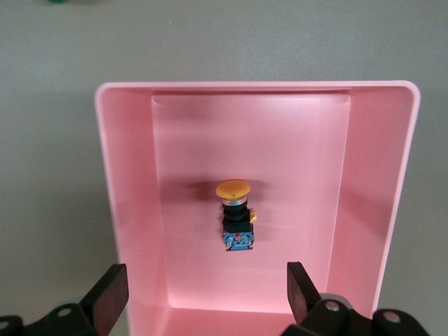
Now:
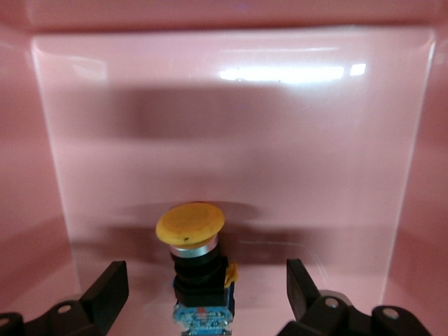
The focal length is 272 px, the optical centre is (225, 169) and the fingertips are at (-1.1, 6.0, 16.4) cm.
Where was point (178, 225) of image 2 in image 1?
[228, 189]
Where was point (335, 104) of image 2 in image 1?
[304, 130]
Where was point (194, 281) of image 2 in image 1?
[234, 219]
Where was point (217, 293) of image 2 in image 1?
[246, 225]
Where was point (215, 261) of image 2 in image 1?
[245, 209]
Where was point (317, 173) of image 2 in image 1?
[297, 164]
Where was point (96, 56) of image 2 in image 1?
[183, 102]
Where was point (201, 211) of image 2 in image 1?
[239, 183]
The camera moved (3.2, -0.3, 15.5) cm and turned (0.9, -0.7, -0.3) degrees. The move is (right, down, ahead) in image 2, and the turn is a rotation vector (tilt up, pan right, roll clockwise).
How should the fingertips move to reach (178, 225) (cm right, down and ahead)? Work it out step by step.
Match in image 1: (228, 189)
Lens distortion: small
Corrected for the turn = (228, 189) rotated by (-0.9, 0.7, 0.3) degrees = (231, 193)
Disparity in x = 231 - 178 = 53 px
Pixels from centre = 231 - 225 = 6 px
Depth = (focal length * move right - pixels from centre * move ahead) / disparity = (272 * 3.2 - 6 * 15.5) / 53 = (870.4 - 93) / 53 = 777.4 / 53 = 14.7 cm
Right of the camera = (x - centre x) * depth / focal length = (178 - 225) * 14.7 / 272 = -2.5 cm
Down from the camera = (y - centre y) * depth / focal length = (225 - 169) * 14.7 / 272 = 3.0 cm
From the fingertips = (right, down, depth) - fingertips = (-2.5, 3.0, 14.7) - (-1.1, 6.0, 16.4) = (-1.4, -3.0, -1.7) cm
Would the fingertips close on that exact spot? no
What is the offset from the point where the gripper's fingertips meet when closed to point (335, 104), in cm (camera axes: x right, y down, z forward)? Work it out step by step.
Match in image 1: (304, 130)
Lens distortion: small
Corrected for the turn = (304, 130) rotated by (-0.9, 0.7, 0.3) degrees = (308, 135)
Disparity in y = 135 - 104 = 31 px
Pixels from centre = 135 - 169 = -34 px
Depth = (focal length * move down - pixels from centre * move ahead) / disparity = (272 * (-0.3) - (-34) * 15.5) / 31 = (-81.6 - (-527)) / 31 = 445.4 / 31 = 14.4 cm
Right of the camera = (x - centre x) * depth / focal length = (335 - 225) * 14.4 / 272 = 5.8 cm
Down from the camera = (y - centre y) * depth / focal length = (104 - 169) * 14.4 / 272 = -3.4 cm
From the fingertips = (right, down, depth) - fingertips = (5.8, -3.4, 14.4) - (-1.1, 6.0, 16.4) = (6.9, -9.4, -2.0) cm
Would the fingertips close on that exact spot? no
